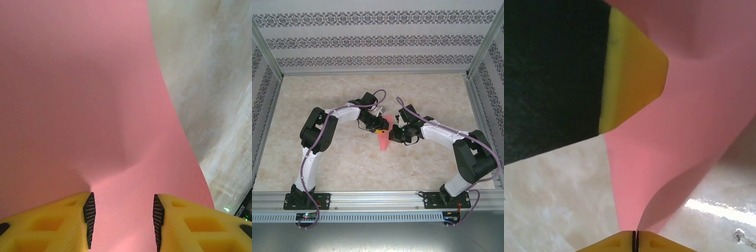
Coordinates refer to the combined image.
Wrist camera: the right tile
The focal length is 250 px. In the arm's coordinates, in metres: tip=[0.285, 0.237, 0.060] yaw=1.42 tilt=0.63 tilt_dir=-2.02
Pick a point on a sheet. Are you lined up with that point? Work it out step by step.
Sheet: at (696, 92)
Spot straight below the gripper: (688, 195)
Gap right in the picture ≈ 0.001 m
Gap up in the picture ≈ 0.054 m
Picture right, in the arm's axes = (cos(yaw), sin(yaw)) = (cos(1.42), sin(1.42)) = (0.150, 0.989)
Picture up, in the arm's axes = (-sin(yaw), cos(yaw)) = (-0.989, 0.150)
Move = gap right × picture right + gap up × picture up = 0.001 × (0.150, 0.989) + 0.054 × (-0.989, 0.150) = (-0.053, 0.009) m
New position = tip + move = (0.285, 0.237) + (-0.053, 0.009) = (0.232, 0.246) m
Length of the move = √((-0.053)² + 0.009²) = 0.054 m
Lined up (within 0.02 m)? 0.054 ≥ 0.02, so no
